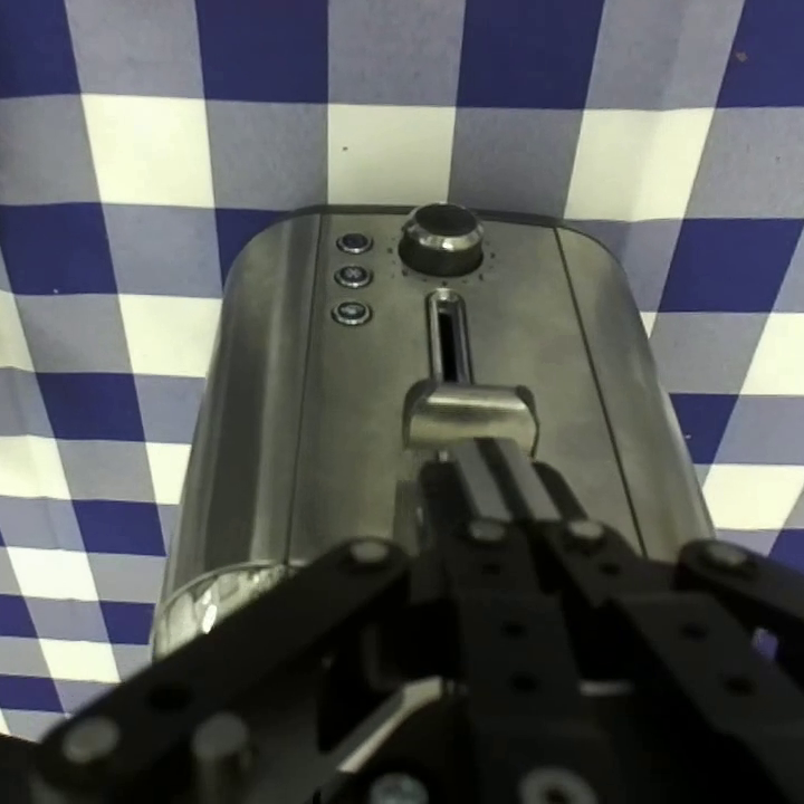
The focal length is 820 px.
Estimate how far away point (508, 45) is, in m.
0.263
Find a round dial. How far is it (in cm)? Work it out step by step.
Position in the image: (441, 238)
Edges: (400, 240), (482, 240)
Span in the image = 482 - 400 = 82 px
Real span ~ 2.5 cm
Depth = focal length * real span / span in the image = 820 * 2.5 / 82 = 25.0 cm
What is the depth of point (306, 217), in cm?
27.9
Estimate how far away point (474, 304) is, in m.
0.242
